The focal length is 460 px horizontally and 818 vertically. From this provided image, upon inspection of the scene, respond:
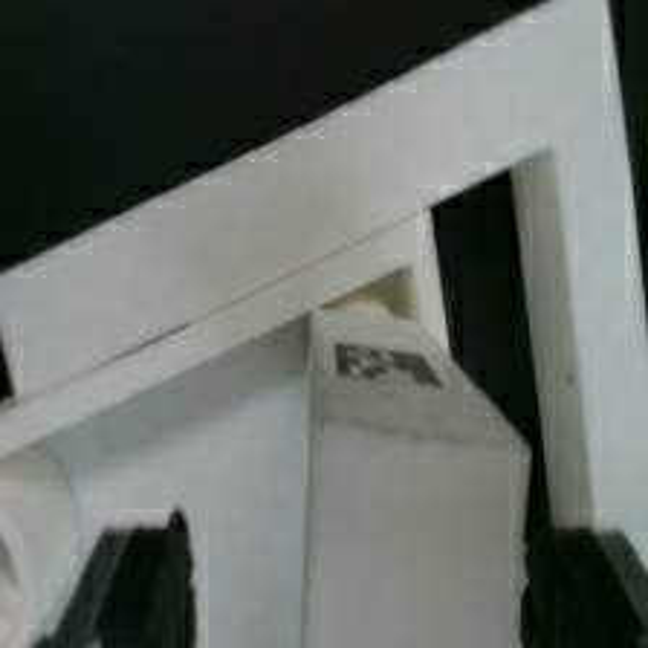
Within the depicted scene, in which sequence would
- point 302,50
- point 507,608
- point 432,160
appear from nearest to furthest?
point 507,608 → point 432,160 → point 302,50

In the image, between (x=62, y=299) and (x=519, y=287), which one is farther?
(x=519, y=287)

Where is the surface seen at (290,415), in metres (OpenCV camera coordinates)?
(-0.013, 0.018, 0.154)

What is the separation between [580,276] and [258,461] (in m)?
0.103

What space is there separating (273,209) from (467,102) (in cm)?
5.4

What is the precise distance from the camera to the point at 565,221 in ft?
0.406

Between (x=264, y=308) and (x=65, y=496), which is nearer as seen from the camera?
(x=264, y=308)

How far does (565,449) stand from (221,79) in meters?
0.127

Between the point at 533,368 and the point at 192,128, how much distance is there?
0.122 m

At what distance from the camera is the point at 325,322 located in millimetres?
116

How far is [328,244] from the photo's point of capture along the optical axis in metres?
0.123

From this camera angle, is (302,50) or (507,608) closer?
(507,608)

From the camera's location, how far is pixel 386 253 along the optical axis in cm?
12.4

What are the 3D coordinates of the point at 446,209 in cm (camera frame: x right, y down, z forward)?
(3.9, -2.0, 15.1)

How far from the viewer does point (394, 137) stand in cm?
12.1

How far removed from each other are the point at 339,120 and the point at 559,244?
6.4 centimetres

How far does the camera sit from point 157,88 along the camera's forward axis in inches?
5.74

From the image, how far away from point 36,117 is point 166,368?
0.225ft

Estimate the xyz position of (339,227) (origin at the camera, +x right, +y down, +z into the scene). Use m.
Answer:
(0.003, -0.014, 0.123)

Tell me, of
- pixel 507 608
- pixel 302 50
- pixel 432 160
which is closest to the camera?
pixel 507 608

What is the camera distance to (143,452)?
154 mm

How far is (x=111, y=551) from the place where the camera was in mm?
74

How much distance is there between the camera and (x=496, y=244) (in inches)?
5.99
